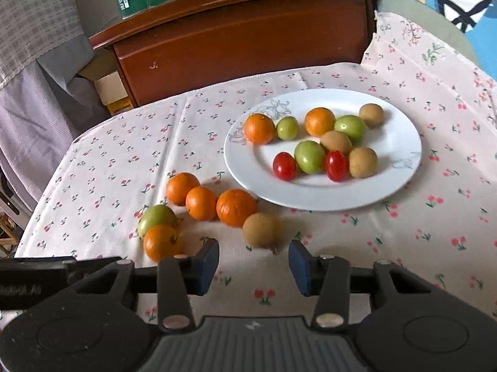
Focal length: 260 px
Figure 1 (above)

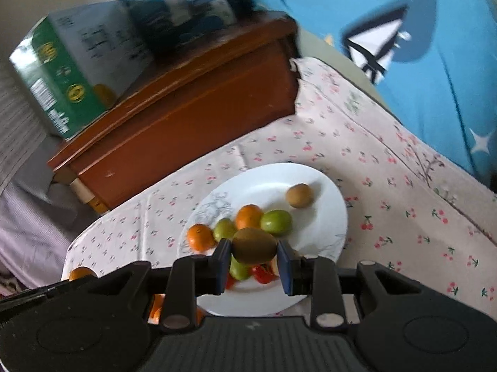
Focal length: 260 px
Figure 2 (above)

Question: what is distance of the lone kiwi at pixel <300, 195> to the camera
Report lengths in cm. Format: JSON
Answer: {"answer_cm": 29}

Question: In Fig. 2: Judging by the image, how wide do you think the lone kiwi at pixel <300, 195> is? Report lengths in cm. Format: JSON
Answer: {"answer_cm": 3}

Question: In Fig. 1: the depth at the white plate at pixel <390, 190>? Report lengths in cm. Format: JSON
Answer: {"answer_cm": 19}

